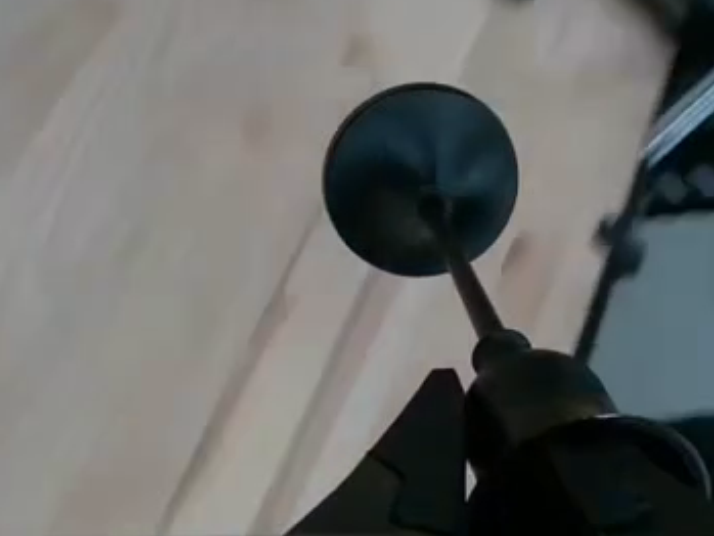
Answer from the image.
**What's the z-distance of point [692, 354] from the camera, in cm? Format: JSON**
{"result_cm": 177.2}

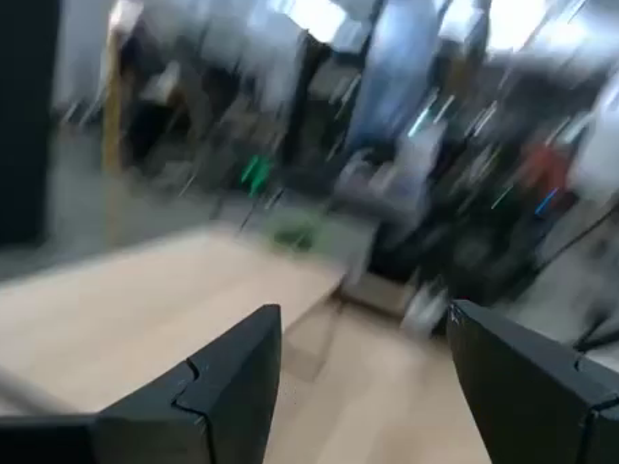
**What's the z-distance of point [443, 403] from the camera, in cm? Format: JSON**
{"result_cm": 57.3}

